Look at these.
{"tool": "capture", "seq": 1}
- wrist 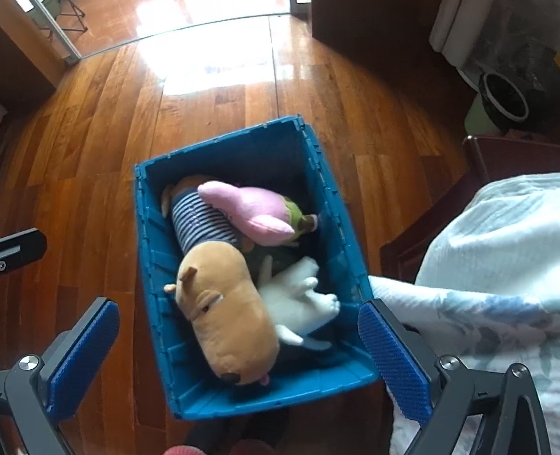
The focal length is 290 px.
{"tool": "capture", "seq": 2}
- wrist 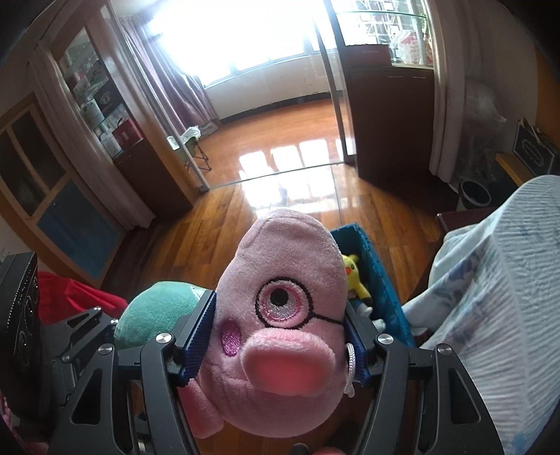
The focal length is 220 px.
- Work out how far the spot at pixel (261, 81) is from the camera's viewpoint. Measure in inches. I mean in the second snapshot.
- roughly 112.0 inches
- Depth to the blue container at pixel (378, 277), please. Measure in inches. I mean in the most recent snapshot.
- roughly 27.1 inches
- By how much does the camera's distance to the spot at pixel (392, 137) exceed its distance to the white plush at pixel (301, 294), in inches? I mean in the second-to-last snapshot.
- roughly 13.8 inches
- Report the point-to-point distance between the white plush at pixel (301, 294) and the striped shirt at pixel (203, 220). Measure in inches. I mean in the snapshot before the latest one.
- roughly 10.4 inches
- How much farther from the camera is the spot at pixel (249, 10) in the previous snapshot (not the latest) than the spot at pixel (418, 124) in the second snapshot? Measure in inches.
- 7.3 inches
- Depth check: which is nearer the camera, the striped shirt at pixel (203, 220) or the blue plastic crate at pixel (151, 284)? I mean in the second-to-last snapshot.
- the blue plastic crate
